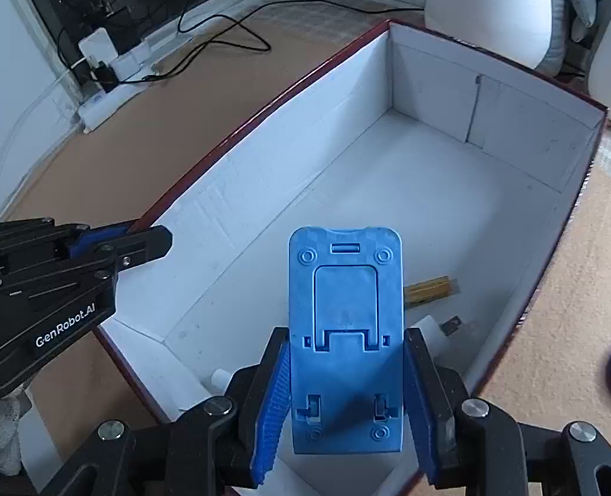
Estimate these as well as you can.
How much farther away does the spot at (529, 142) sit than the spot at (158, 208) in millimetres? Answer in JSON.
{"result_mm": 50}
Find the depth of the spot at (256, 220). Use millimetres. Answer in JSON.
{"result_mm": 276}
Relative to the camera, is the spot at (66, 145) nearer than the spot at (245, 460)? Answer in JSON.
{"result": false}
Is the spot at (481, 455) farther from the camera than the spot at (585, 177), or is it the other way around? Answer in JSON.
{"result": "spot at (585, 177)"}
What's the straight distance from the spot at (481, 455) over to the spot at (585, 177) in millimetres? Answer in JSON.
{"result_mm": 168}
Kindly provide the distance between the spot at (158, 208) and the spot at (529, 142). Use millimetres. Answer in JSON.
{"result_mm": 276}
